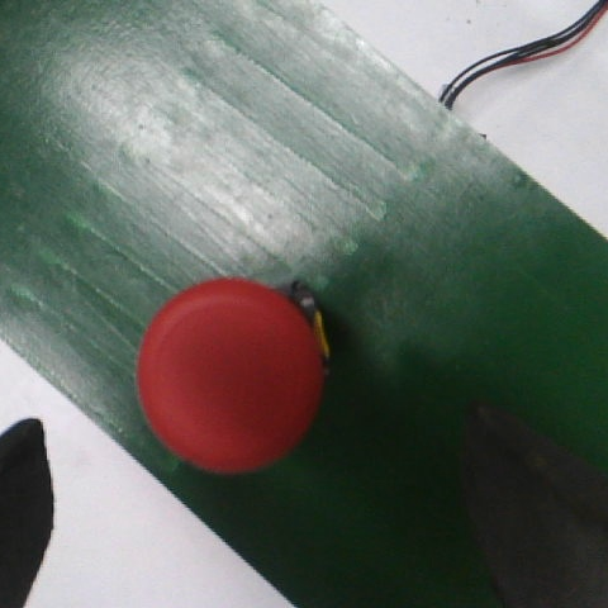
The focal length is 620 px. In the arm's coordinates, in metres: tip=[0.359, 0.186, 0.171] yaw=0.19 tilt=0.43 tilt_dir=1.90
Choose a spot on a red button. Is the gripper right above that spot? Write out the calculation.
Red button: at (229, 361)
Spot straight below the gripper: (262, 455)
Error right in the picture ~ -0.006 m
Error up in the picture ~ 0.018 m
Picture right, in the arm's axes = (cos(yaw), sin(yaw)) = (cos(0.19), sin(0.19)) = (0.982, 0.189)
Picture up, in the arm's axes = (-sin(yaw), cos(yaw)) = (-0.189, 0.982)
Move = error right * picture right + error up * picture up = -0.006 * (0.982, 0.189) + 0.018 * (-0.189, 0.982) = (-0.009, 0.017) m
Goal = tip + move = (0.359, 0.186) + (-0.009, 0.017) = (0.350, 0.203) m
Distance to move = sqrt((-0.009)**2 + 0.017**2) = 0.019 m
Lined up (within 0.02 m)? 0.019 < 0.02, so yes
